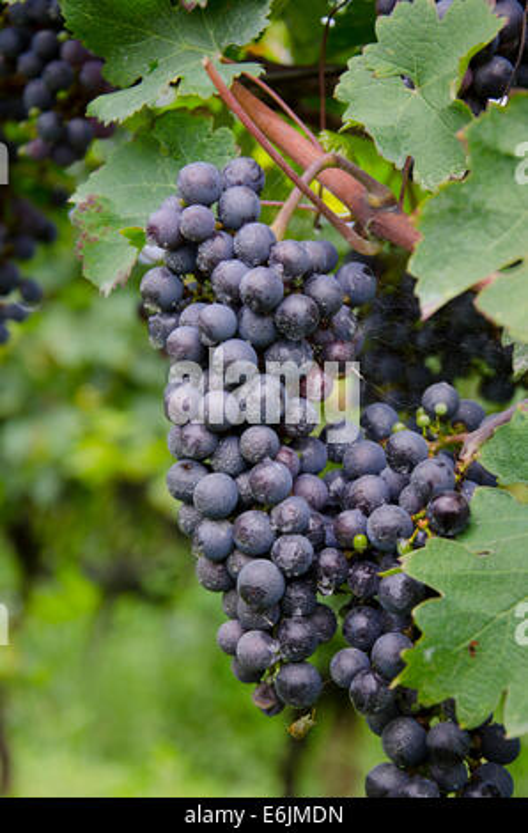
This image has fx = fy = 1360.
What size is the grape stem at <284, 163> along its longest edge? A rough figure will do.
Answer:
around 8 cm
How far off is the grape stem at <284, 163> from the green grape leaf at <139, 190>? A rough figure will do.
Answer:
around 8 cm
